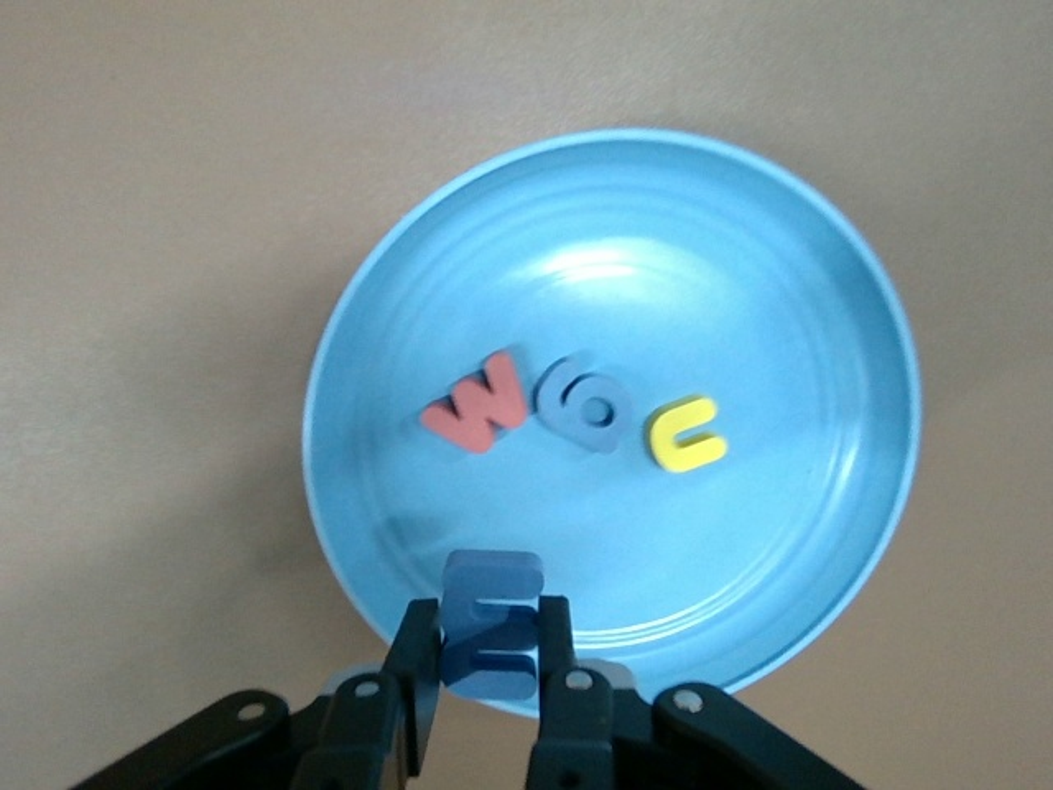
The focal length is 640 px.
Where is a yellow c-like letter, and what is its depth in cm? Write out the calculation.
Pixel: (688, 412)
Edge pixels: (675, 402), (696, 466)
Size in pixels = √((696 − 675)² + (466 − 402)²) = 67 px
True size ≈ 2.4 cm
Depth = focal length × true size ÷ size in pixels = 640 × 2.4 ÷ 67 = 22.9 cm
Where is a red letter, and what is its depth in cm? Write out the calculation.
Pixel: (484, 407)
Edge pixels: (446, 437), (517, 380)
Size in pixels = √((517 − 446)² + (437 − 380)²) = 91 px
True size ≈ 3.0 cm
Depth = focal length × true size ÷ size in pixels = 640 × 3.0 ÷ 91 = 21.1 cm
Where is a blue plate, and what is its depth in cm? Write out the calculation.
Pixel: (663, 259)
Edge pixels: (322, 339), (912, 469)
Size in pixels = √((912 − 322)² + (469 − 339)²) = 604 px
True size ≈ 19.0 cm
Depth = focal length × true size ÷ size in pixels = 640 × 19.0 ÷ 604 = 20.1 cm
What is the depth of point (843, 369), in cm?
21.4
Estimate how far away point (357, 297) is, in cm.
18.5
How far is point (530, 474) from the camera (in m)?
0.224
